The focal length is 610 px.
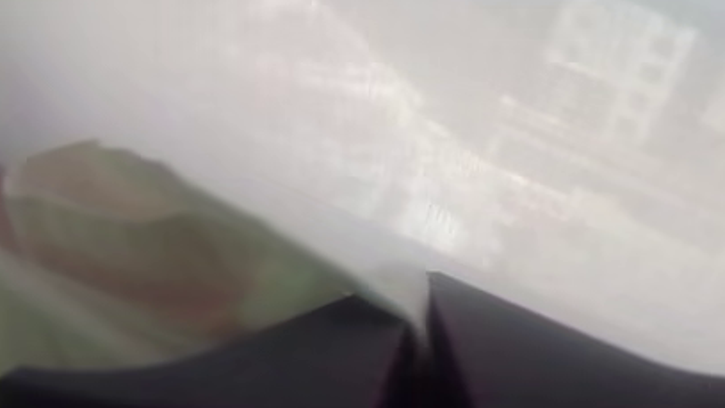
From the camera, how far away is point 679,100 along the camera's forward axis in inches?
14.05

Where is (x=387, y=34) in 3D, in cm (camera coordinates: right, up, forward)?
(1.6, 11.7, 41.3)

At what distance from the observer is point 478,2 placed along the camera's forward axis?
38.0 centimetres

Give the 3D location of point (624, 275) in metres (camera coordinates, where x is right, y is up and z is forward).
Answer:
(0.183, -0.054, 0.404)

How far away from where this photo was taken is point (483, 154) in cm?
41.7

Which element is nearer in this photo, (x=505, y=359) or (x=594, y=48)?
(x=505, y=359)

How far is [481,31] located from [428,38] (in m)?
0.04

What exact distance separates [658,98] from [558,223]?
11.0 cm

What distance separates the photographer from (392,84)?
423 mm

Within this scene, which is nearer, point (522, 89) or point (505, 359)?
point (505, 359)

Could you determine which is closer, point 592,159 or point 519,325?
point 519,325

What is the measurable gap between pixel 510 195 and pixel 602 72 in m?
0.11

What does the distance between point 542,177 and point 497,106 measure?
0.06 metres

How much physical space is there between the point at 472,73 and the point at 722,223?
0.676ft

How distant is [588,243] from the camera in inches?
16.04

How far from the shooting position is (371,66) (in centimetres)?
42.4

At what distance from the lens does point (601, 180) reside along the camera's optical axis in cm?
39.7

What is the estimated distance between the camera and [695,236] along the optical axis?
381 mm

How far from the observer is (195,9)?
0.45m

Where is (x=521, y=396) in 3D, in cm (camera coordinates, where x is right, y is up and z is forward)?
(1.3, -1.6, 4.7)
